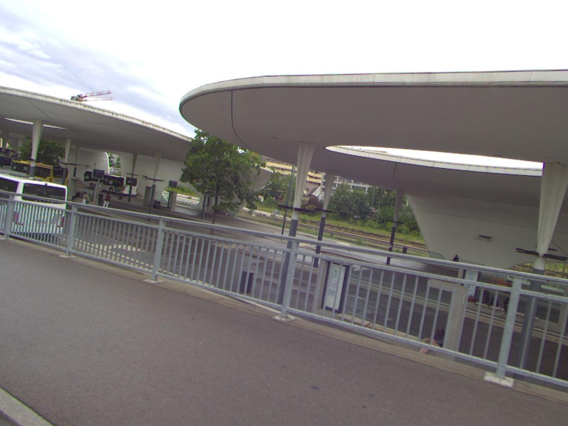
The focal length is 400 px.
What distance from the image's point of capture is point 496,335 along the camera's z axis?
1781cm

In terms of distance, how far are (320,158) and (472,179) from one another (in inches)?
343

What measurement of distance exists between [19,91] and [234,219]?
3470 cm

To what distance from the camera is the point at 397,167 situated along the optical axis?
2320cm

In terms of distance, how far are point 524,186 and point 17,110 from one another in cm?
3034

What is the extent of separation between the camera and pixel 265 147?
20971 mm

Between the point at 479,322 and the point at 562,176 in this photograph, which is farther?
the point at 479,322

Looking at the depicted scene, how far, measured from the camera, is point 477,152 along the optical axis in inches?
488

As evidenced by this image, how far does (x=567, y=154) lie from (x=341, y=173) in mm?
18631

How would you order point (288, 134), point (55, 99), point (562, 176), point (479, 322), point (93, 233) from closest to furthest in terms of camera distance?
point (93, 233) < point (562, 176) < point (288, 134) < point (479, 322) < point (55, 99)

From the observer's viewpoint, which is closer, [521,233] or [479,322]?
[479,322]

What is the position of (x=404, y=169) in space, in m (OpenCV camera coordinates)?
(7.09, -2.44, 23.25)

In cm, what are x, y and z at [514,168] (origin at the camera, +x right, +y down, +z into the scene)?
(1164, -217, 1966)

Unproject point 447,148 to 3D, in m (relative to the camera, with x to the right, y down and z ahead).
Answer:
(5.19, -1.98, 12.56)

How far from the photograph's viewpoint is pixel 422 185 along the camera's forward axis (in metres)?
26.5

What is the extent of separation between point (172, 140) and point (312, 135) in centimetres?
1964

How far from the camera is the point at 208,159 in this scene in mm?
31773

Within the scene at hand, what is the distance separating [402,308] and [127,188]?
2284 inches

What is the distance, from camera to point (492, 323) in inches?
778

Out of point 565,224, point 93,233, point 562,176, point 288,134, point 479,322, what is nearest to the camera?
point 93,233

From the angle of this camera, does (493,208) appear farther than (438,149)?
Yes

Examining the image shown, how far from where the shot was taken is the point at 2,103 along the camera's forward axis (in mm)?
26104

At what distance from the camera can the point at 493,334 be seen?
58.7 feet
